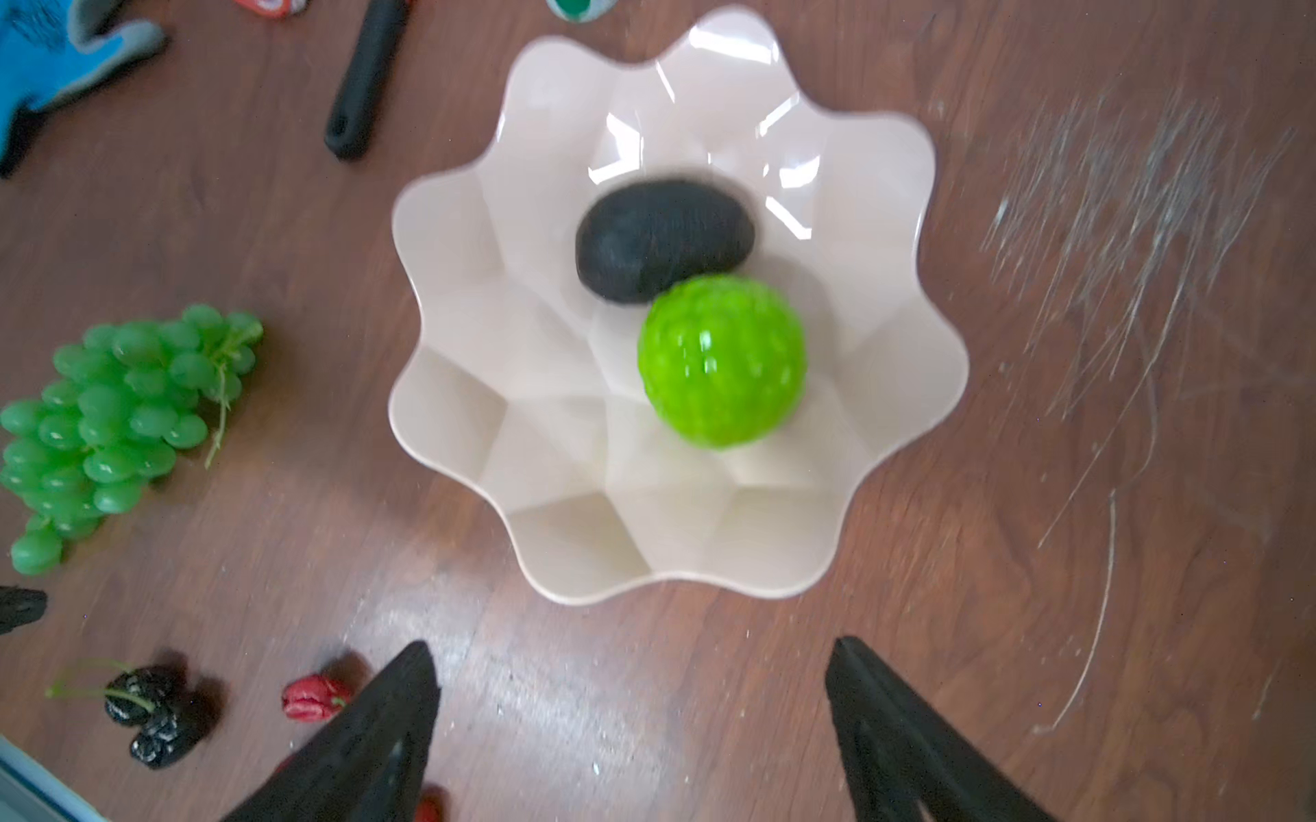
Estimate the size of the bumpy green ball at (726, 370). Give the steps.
Real size: about 6.9 cm
Edge pixels: (700, 277), (747, 442)
Size in pixels = sqrt((747 - 700)^2 + (442 - 277)^2) = 172 px
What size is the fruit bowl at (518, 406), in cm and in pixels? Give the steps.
Real size: about 23.5 cm
Edge pixels: (504, 521), (825, 111)
Size in pixels = sqrt((825 - 504)^2 + (521 - 111)^2) = 521 px
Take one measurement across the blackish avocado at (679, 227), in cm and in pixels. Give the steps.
Real size: about 8.1 cm
Edge pixels: (577, 266), (740, 205)
Size in pixels = sqrt((740 - 577)^2 + (266 - 205)^2) = 174 px
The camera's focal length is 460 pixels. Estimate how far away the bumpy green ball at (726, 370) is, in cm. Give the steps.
Distance = focal length * real size / size in pixels = 460 * 6.9 / 172 = 18.5 cm
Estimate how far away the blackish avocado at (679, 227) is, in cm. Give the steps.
Distance = focal length * real size / size in pixels = 460 * 8.1 / 174 = 21.4 cm
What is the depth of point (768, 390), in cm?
18.9
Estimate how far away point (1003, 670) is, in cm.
22.5
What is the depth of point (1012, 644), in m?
0.226
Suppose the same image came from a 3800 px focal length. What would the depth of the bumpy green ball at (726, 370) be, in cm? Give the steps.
Distance = focal length * real size / size in pixels = 3800 * 6.9 / 172 = 152.4 cm
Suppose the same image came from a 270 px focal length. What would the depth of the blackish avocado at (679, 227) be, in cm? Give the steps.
Distance = focal length * real size / size in pixels = 270 * 8.1 / 174 = 12.6 cm
